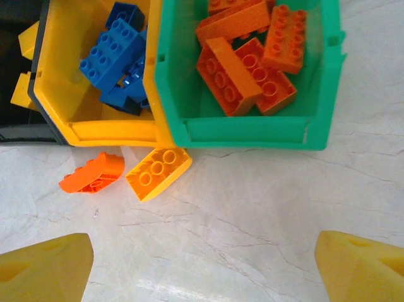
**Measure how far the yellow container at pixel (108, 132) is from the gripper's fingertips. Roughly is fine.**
0.17 m

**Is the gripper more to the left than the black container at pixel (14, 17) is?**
no

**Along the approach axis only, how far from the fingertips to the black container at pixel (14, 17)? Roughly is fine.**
0.28 m

